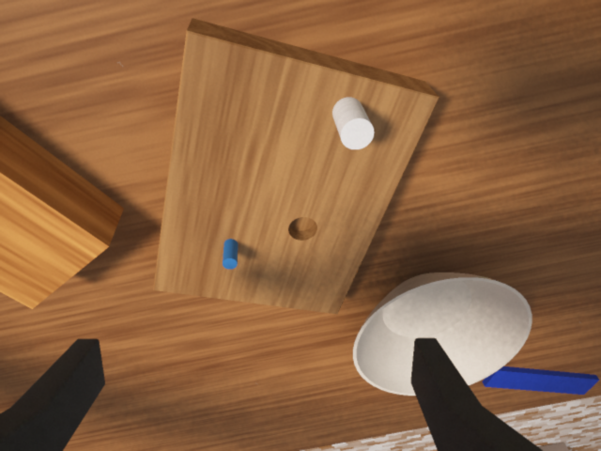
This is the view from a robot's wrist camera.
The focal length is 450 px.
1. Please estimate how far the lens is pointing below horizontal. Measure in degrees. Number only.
53
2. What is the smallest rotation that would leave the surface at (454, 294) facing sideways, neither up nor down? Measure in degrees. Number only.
90
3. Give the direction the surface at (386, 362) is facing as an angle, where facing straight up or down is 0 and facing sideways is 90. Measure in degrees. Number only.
51
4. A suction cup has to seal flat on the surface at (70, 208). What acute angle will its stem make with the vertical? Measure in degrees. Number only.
90
